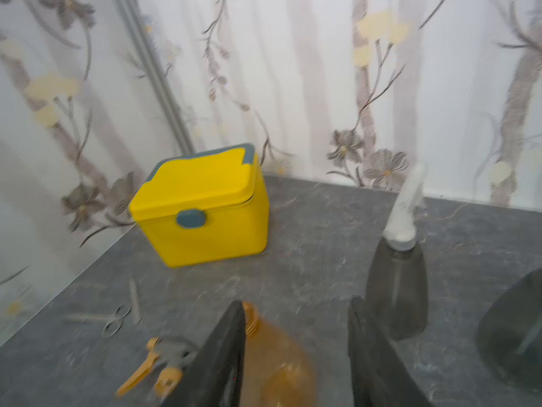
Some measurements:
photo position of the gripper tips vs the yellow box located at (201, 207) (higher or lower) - Lower.
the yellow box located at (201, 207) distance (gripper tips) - 37.9 cm.
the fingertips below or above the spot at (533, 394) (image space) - Above.
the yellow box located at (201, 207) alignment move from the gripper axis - Left by 15.3 cm, then down by 16.7 cm.
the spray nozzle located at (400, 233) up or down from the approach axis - Down.
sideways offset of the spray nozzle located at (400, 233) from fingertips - Right by 11.6 cm.
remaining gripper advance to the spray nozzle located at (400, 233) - 16.5 cm.
